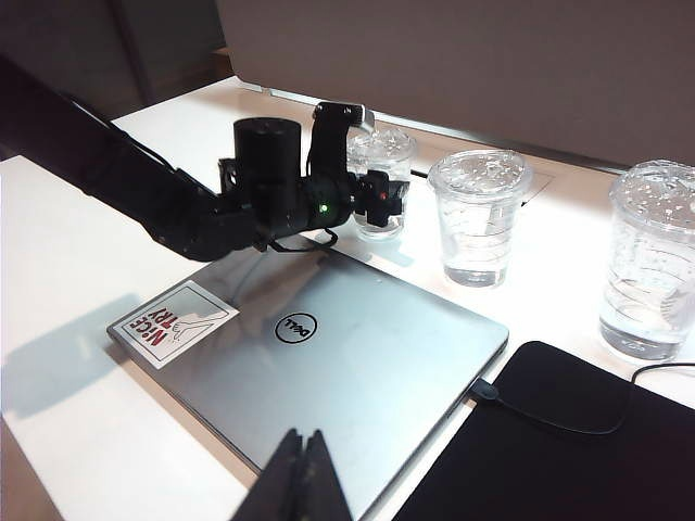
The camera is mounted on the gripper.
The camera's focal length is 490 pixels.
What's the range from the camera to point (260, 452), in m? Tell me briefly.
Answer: From the lens, point (260, 452) is about 0.372 m away.
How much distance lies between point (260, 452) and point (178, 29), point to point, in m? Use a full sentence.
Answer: Measured point to point, point (260, 452) and point (178, 29) are 2.511 m apart.
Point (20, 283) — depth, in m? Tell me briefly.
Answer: The photo places point (20, 283) at a depth of 0.610 m.
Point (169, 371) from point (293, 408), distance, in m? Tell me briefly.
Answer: Straight-line distance, point (169, 371) to point (293, 408): 0.127 m.
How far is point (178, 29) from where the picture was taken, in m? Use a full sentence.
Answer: From where the picture was taken, point (178, 29) is about 2.404 m away.
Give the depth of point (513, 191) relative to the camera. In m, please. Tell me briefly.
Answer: Point (513, 191) is at a depth of 0.444 m.
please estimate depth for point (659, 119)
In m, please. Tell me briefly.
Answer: The scene depth at point (659, 119) is 0.601 m.
